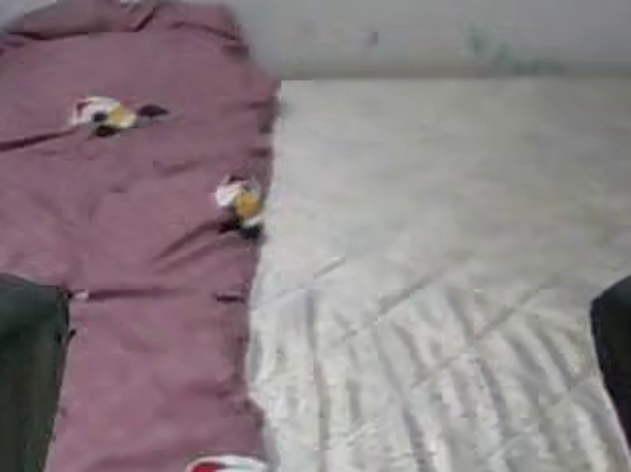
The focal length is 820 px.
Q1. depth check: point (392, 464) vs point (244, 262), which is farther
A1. point (244, 262)

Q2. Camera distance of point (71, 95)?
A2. 114.7 centimeters

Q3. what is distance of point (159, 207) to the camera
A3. 90.7 centimeters

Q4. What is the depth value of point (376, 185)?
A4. 102.9 centimeters

